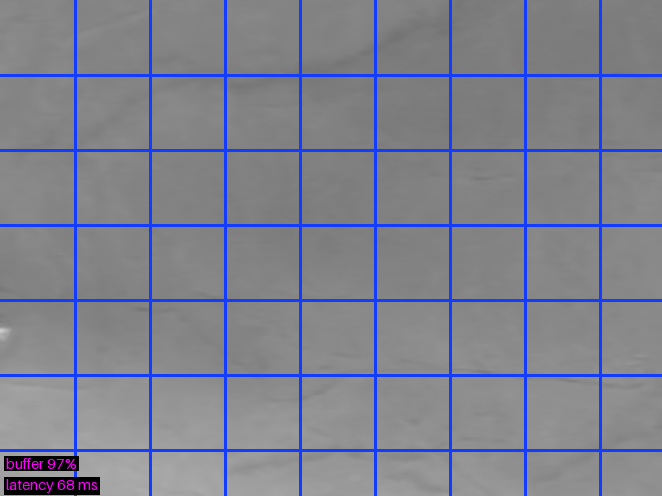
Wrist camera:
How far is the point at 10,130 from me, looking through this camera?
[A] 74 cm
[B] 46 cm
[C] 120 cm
[B] 46 cm
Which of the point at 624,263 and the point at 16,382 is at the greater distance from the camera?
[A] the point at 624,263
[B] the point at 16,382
[B] the point at 16,382
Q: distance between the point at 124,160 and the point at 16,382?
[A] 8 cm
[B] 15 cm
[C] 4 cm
[B] 15 cm
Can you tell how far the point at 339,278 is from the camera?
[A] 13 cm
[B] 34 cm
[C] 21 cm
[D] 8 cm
[B] 34 cm
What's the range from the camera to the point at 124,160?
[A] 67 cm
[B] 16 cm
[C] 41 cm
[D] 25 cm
[C] 41 cm
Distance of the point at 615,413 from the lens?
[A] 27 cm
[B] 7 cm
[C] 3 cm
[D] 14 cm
[A] 27 cm
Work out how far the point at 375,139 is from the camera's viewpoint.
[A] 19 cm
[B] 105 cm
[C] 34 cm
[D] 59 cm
[C] 34 cm
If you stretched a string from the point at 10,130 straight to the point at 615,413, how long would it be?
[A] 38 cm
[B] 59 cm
[A] 38 cm
